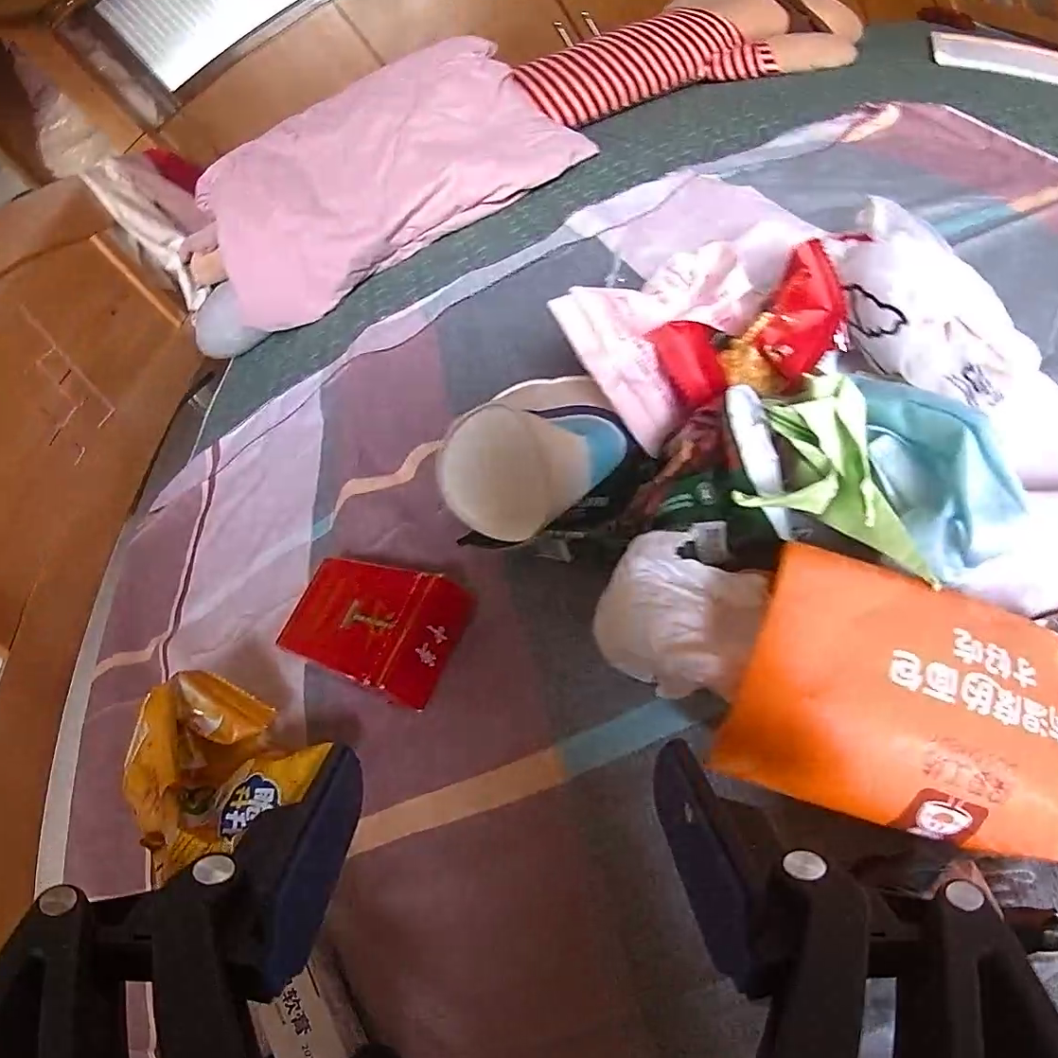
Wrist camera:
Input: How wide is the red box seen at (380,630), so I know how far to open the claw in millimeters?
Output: About 56 mm across.
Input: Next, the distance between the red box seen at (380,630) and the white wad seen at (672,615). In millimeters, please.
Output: Roughly 131 mm.
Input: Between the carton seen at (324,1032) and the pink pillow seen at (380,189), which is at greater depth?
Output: Looks like the pink pillow.
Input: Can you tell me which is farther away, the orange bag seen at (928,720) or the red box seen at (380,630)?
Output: Farther: the red box
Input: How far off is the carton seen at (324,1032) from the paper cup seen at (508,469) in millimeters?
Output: Close to 222 mm.
